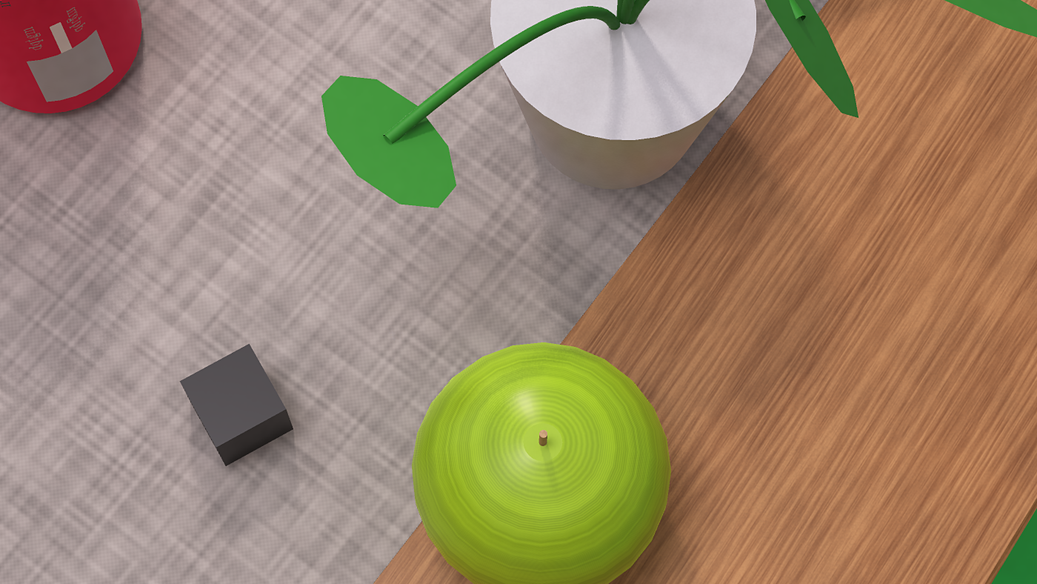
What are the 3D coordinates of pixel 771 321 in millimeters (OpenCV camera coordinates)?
(89, 10, 778)

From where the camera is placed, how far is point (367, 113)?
0.656 meters

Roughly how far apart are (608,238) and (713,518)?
10.7 cm

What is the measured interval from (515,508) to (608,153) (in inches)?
5.03

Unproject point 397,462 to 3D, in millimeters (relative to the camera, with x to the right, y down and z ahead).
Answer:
(-41, 58, 762)

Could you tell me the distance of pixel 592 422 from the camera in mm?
689

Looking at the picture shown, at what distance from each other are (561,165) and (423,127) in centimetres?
13.5

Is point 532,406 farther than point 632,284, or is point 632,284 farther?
point 632,284

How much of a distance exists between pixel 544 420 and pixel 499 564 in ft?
0.156

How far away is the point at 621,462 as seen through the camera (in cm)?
68.9

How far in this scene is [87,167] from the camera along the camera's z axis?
795mm

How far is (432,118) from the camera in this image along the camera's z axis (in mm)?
802

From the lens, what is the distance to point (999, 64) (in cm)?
80.9

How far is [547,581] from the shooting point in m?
0.694

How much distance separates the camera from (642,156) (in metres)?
0.741

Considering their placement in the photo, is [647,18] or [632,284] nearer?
[647,18]

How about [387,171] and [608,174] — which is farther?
[608,174]
